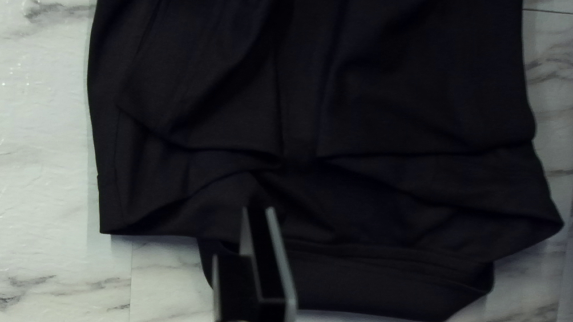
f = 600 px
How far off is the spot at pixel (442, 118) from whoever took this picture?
It's 402 mm away.

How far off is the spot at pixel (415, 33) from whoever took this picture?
It's 404 mm away.

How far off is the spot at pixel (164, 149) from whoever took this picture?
It's 356 mm away.

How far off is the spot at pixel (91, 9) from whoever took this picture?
It's 357 mm away.

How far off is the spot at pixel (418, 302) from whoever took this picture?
It's 391 mm away.

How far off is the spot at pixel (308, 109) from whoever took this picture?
It's 385 mm away.

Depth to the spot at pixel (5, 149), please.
Depth: 344 mm.

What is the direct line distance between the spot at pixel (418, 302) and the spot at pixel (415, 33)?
roughly 169 mm

